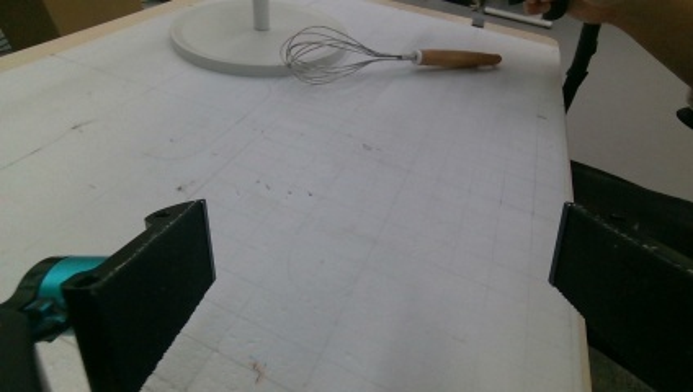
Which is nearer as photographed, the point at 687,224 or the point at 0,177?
the point at 0,177

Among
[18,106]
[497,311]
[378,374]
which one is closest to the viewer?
[378,374]

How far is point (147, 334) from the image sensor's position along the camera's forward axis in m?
0.068

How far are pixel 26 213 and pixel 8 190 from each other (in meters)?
0.028

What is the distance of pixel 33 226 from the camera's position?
0.680 ft

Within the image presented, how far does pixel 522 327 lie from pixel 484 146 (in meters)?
0.176

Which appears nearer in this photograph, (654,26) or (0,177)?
(0,177)

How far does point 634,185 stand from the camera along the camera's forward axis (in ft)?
1.310

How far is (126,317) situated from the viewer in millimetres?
62

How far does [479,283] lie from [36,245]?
0.256 m

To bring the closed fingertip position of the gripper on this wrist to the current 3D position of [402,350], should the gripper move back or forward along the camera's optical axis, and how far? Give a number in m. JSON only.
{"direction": "forward", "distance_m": 0.064}

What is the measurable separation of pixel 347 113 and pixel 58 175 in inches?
8.99

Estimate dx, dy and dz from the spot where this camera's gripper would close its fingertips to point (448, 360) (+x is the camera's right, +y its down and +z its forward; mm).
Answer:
(41, 75, 63)

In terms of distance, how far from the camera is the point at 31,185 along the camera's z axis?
0.230 meters

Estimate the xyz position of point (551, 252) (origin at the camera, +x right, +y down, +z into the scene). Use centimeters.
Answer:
(13.7, 3.8, 23.6)

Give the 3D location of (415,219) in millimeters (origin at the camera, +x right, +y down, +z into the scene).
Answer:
(48, 16, 245)

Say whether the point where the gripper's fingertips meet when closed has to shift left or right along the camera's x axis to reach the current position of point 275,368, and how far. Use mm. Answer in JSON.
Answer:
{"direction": "left", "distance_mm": 43}

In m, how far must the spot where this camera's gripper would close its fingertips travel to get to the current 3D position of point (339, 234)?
0.117

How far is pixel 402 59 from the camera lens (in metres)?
0.416

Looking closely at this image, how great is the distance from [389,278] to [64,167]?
235mm

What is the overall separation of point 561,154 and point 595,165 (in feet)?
4.236

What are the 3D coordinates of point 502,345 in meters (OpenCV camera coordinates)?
(0.082, 0.078, 0.185)

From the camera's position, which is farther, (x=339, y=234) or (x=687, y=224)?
(x=687, y=224)

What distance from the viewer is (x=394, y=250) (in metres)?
0.223

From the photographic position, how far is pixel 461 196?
267 millimetres

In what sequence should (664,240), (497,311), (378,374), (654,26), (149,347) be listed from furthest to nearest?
(654,26) > (664,240) > (497,311) > (378,374) > (149,347)

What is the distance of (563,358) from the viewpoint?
0.602ft
